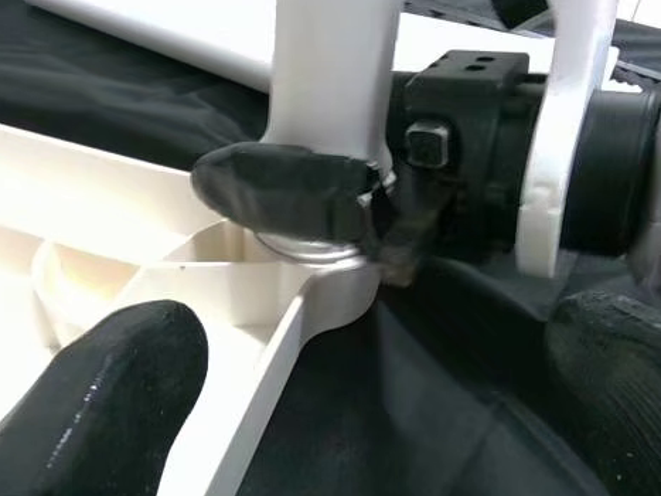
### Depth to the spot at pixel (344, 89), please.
16.9 cm

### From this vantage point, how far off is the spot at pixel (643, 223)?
14.5 cm

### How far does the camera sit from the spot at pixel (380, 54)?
16.7 cm

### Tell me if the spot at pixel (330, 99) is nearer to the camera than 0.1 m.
no

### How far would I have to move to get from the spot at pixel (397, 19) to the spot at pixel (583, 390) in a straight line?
11.9 cm

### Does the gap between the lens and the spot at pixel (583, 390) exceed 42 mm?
yes

